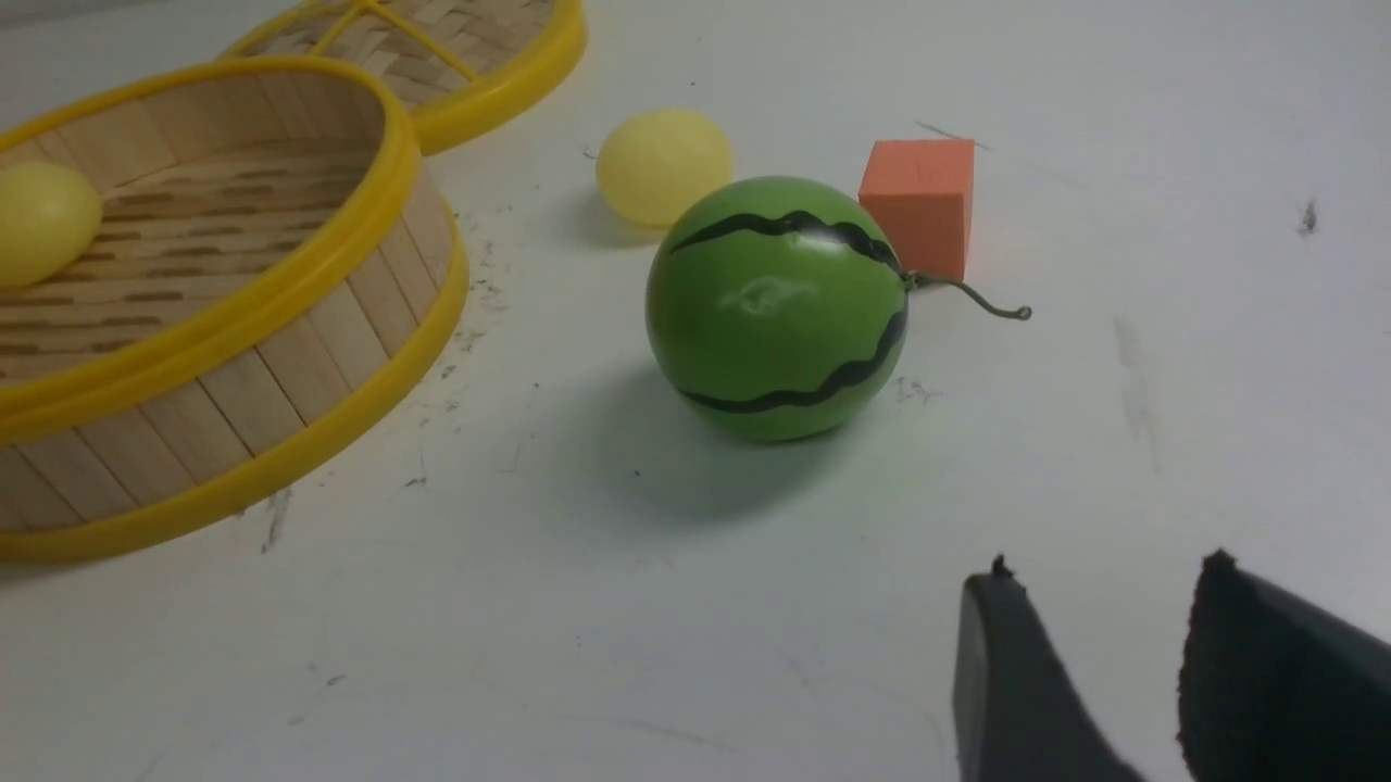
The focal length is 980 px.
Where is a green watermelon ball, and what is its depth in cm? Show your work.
Pixel: (775, 280)
Edge pixels: (684, 215), (869, 399)
Size in the image = sqrt((869 - 684)**2 + (399 - 215)**2) = 261 px
True size ~ 7.3 cm
Depth = focal length * true size / size in the image = 980 * 7.3 / 261 = 27.4 cm
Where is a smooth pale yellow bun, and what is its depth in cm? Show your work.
Pixel: (664, 164)
Edge pixels: (608, 202), (714, 124)
Size in the image = sqrt((714 - 608)**2 + (202 - 124)**2) = 132 px
True size ~ 5.2 cm
Depth = focal length * true size / size in the image = 980 * 5.2 / 132 = 38.6 cm
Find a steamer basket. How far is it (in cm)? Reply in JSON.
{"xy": [239, 329], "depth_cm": 29.5}
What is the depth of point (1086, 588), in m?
0.249
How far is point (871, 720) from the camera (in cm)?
23.4
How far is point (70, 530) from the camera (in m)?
0.312
